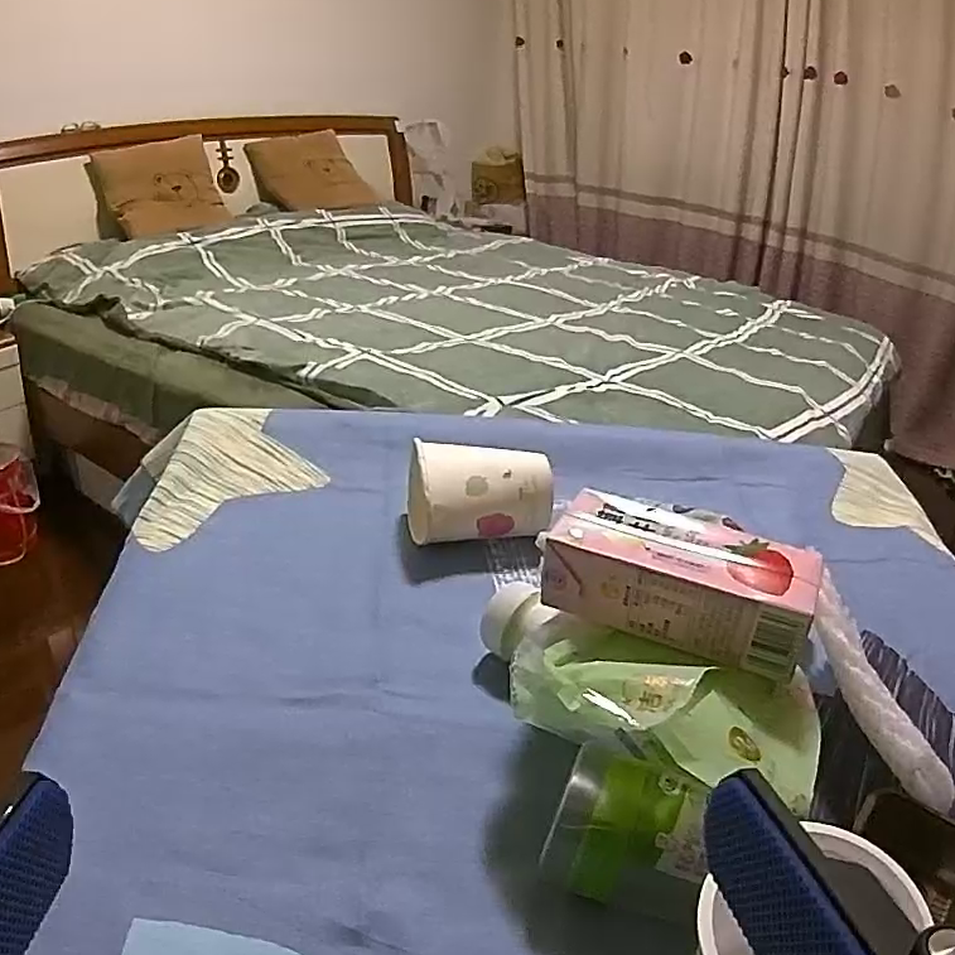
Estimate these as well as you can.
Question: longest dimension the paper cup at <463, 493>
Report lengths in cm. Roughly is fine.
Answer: 9 cm.

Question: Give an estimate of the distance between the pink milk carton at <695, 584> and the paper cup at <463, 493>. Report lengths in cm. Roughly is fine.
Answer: 19 cm.

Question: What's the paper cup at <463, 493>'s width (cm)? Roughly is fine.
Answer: 6 cm.

